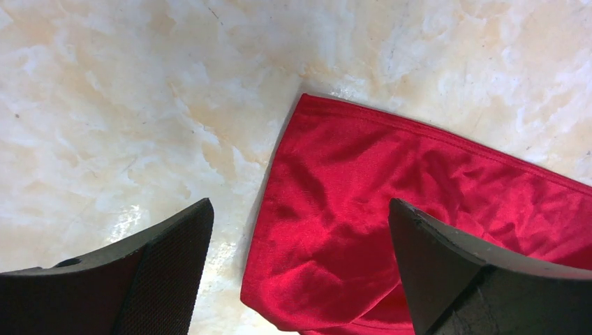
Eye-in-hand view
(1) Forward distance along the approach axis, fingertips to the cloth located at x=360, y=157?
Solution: 4.7 centimetres.
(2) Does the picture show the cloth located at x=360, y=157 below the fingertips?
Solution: No.
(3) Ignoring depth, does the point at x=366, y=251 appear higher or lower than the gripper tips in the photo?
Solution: Lower.
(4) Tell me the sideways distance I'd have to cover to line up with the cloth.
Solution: Right: 3.8 centimetres.
